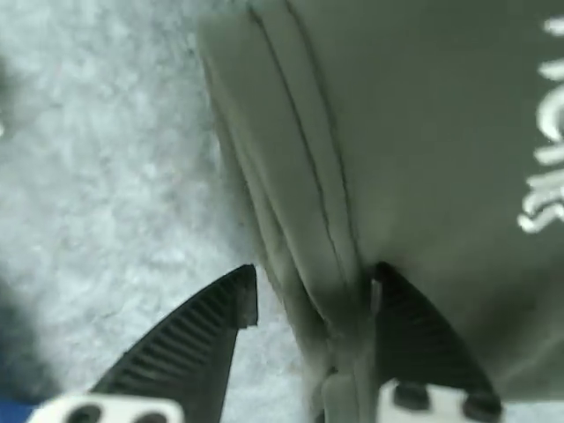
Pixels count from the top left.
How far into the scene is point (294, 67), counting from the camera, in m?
That's 0.09m.
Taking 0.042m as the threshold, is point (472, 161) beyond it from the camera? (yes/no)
yes
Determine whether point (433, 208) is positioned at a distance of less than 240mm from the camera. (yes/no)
yes
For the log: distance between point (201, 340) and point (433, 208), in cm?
About 7cm apart.
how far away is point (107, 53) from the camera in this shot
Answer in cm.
It's roughly 9cm from the lens.
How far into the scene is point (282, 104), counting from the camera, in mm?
Its depth is about 92mm.
